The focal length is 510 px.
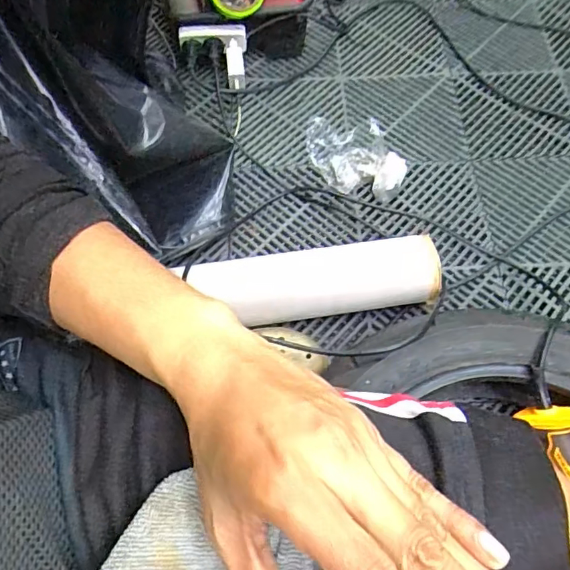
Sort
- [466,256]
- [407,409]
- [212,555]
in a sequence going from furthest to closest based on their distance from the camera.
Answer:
[466,256] > [407,409] > [212,555]

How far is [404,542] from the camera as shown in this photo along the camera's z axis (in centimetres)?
18.1

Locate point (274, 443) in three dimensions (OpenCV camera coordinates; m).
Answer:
(-0.004, 0.060, 0.192)

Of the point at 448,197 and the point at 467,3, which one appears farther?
the point at 467,3

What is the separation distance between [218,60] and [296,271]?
394mm

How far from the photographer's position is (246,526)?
209 millimetres

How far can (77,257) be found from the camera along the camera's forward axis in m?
0.269

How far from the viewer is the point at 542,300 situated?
2.224ft

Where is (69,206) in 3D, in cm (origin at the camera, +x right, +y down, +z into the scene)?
(-12.2, -4.4, 28.7)

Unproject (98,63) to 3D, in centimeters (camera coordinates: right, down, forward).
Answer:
(-22.7, -26.9, 61.7)

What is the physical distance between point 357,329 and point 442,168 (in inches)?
11.30

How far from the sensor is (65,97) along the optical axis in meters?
0.557

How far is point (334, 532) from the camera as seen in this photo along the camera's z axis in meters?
0.178

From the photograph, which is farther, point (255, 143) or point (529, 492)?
point (255, 143)

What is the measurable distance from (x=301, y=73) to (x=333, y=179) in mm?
222

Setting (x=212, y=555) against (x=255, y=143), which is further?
(x=255, y=143)

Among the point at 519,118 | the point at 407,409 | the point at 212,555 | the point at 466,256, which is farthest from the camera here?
the point at 519,118

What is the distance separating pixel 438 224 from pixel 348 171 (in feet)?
0.494

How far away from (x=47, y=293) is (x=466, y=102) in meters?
0.742

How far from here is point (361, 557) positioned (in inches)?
6.99

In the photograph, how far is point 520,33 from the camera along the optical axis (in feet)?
2.757

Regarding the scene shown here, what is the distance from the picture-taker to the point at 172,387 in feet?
0.791

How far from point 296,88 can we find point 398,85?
0.165 meters
